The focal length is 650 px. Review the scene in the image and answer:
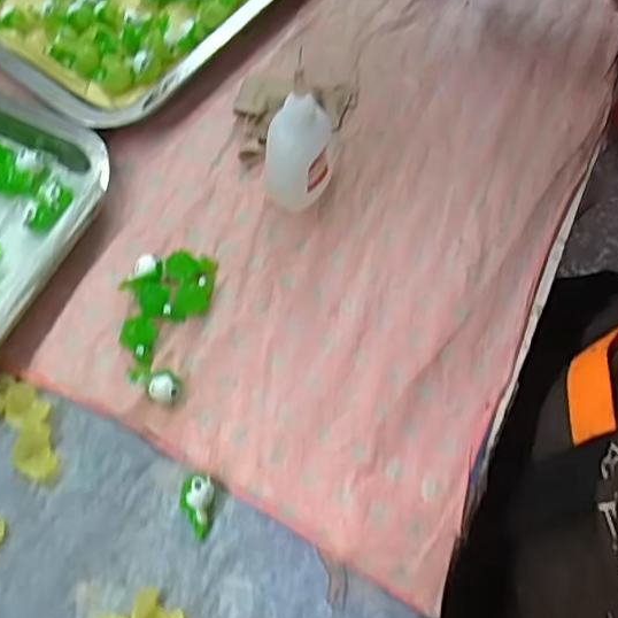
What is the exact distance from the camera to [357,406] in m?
0.33

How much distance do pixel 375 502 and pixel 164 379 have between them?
114 millimetres

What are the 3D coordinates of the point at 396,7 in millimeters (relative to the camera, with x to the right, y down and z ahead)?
(59, -201, 417)

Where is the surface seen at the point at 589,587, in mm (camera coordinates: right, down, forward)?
(132, 130, 331)

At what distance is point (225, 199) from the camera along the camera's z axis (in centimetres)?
37.0

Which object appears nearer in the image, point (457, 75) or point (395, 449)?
point (395, 449)

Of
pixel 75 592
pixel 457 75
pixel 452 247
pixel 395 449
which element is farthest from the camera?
pixel 457 75

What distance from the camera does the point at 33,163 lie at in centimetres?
35.5

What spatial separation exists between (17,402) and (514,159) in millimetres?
304

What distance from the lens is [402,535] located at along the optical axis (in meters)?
0.31

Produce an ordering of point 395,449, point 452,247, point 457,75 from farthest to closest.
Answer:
1. point 457,75
2. point 452,247
3. point 395,449

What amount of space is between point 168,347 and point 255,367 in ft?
0.15

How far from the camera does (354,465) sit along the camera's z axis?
1.059ft

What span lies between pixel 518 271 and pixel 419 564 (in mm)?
160

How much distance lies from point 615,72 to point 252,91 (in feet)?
0.76

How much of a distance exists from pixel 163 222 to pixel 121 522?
15.5 cm

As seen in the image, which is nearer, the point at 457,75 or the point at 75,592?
the point at 75,592

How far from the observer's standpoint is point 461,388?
343mm

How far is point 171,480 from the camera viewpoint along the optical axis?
0.32 m

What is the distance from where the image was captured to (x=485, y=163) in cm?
38.5

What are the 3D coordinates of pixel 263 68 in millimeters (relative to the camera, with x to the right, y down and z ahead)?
(-28, -150, 392)

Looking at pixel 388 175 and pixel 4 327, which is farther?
pixel 388 175

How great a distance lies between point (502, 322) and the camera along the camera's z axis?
0.36m
